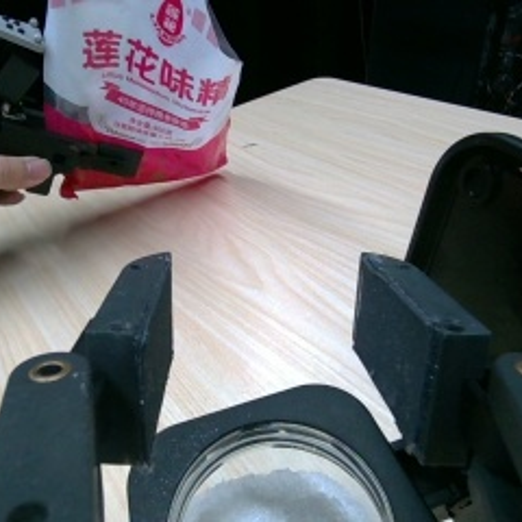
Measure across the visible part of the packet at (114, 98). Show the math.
Actual span ≈ 13.5 cm
Opposite edges: (44, 98), (233, 98)
Span in pixels = 233 − 44 = 189 px
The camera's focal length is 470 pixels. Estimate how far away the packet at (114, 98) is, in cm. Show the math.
Distance from the camera = focal length × actual span / span in pixels = 470 × 13.5 / 189 = 33.6 cm
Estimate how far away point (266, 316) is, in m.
0.294
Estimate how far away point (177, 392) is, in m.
0.256
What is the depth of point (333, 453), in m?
0.138
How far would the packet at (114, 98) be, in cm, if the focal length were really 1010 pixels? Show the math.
Distance from the camera = focal length × actual span / span in pixels = 1010 × 13.5 / 189 = 72.1 cm
